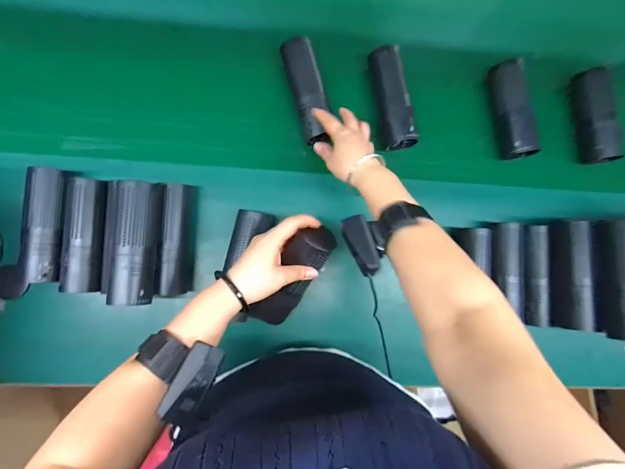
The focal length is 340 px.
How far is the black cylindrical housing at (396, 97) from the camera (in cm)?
56.5
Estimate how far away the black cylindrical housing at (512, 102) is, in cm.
57.8
